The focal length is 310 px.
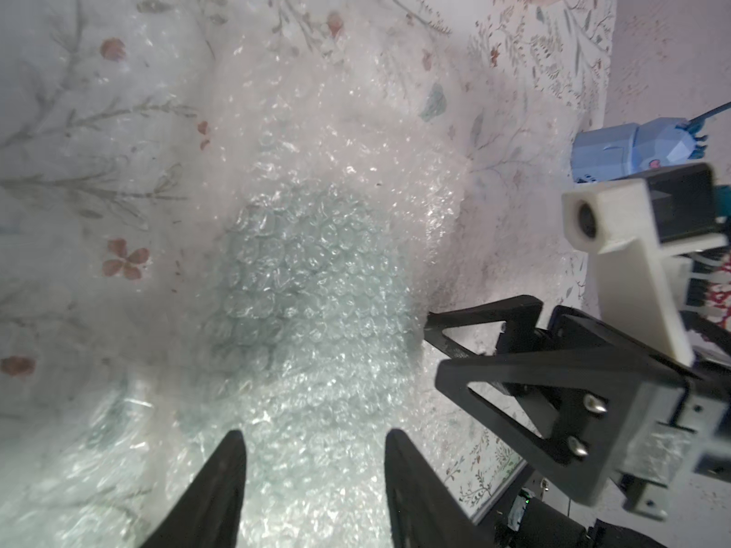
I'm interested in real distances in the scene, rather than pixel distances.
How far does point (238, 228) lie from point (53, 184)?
57 millimetres

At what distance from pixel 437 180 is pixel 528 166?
0.494 feet

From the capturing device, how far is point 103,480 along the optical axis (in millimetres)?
95

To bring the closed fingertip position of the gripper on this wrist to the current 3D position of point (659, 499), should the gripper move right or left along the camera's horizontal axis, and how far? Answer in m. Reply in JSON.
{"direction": "right", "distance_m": 0.129}

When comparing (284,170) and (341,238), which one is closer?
(284,170)

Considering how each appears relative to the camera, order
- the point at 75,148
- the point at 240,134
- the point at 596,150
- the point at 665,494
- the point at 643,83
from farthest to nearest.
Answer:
the point at 643,83 > the point at 596,150 > the point at 665,494 > the point at 240,134 > the point at 75,148

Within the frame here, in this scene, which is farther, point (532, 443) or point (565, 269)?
point (565, 269)

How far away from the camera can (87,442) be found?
0.09m

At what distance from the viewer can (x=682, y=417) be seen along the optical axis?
0.13 metres

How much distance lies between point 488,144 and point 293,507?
0.876 ft

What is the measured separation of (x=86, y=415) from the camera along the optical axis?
0.09 m

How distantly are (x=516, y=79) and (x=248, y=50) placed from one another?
246mm

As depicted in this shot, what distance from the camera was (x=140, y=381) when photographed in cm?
10.0

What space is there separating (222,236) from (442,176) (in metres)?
0.15

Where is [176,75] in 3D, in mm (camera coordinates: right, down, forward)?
(-67, -66, 99)

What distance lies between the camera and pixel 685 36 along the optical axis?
1.614 feet

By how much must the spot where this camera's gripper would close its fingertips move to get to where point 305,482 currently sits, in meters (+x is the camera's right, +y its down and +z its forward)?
(-0.019, 0.053, 0.064)

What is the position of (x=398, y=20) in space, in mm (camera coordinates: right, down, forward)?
(17, -133, 174)

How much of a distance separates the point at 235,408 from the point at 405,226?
128mm

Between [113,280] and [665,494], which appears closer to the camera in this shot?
[113,280]

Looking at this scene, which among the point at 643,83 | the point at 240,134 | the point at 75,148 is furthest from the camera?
the point at 643,83

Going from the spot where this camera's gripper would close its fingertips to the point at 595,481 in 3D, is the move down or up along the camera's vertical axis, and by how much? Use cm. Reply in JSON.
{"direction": "down", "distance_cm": 3.0}

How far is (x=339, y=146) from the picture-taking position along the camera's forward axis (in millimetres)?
149

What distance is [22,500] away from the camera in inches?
3.16

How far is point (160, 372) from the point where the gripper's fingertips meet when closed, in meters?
0.07

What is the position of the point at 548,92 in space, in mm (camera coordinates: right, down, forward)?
(176, -167, 326)

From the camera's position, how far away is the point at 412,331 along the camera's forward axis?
20.6cm
